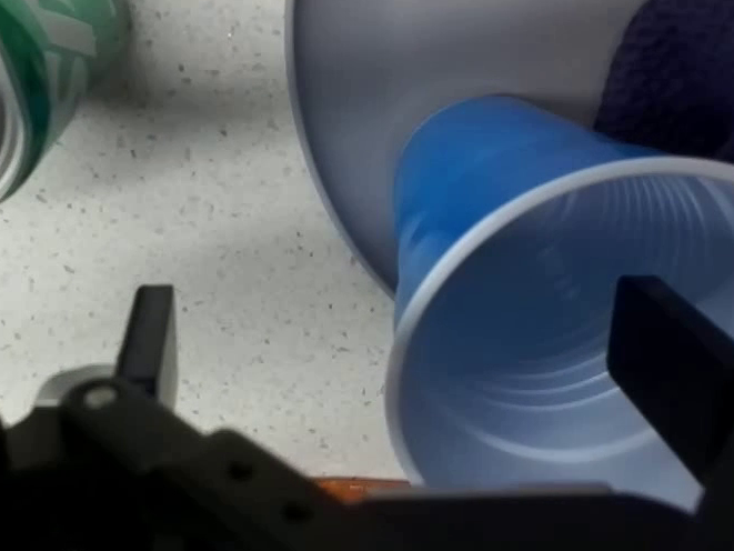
Query: Can you tell how far the point at (614, 22) is from the camera?
Result: 26 cm
Query: The point at (479, 494) further away than the point at (327, 224)?
Result: no
Query: Determine the distance from the point at (479, 494) to the point at (614, 22).
Result: 19 cm
Query: Between the point at (150, 367) and the point at (293, 229), how far is it?
Result: 16 cm
Query: hey which is further back, the point at (150, 367) or the point at (212, 272)
Result: the point at (212, 272)
Query: How far from the camera would you say the point at (293, 229) is?
Result: 28 cm
Query: Let me know the depth of the point at (303, 16).
Result: 24 cm
Query: Can you estimate how far the point at (327, 224) is from the point at (212, 272)?
Result: 4 cm
